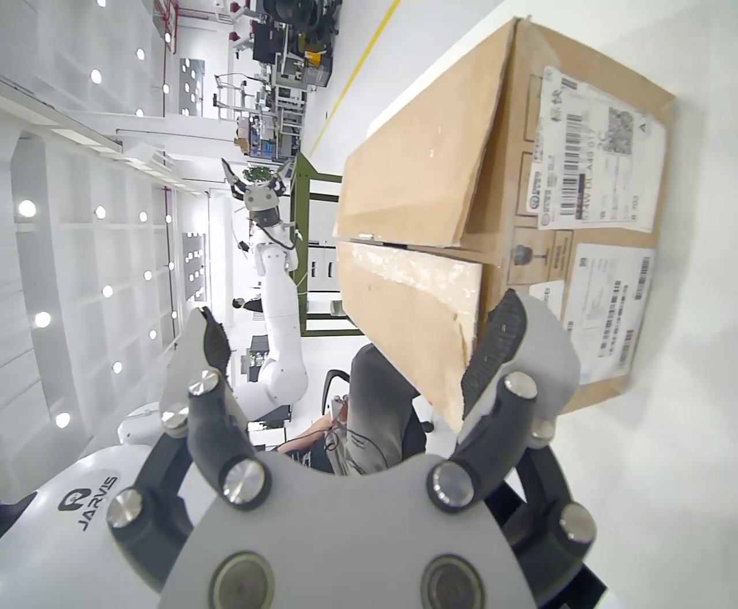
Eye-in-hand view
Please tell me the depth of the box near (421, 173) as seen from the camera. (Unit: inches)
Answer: 8.1 inches.
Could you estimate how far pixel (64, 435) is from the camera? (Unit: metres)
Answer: 3.879 metres.
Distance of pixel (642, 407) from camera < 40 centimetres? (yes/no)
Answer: Yes.
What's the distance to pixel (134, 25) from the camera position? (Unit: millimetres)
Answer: 4297 millimetres.
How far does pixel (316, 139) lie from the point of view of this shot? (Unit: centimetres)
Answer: 436.0 centimetres.
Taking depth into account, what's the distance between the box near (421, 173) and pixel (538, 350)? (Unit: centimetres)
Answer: 16.9 centimetres.
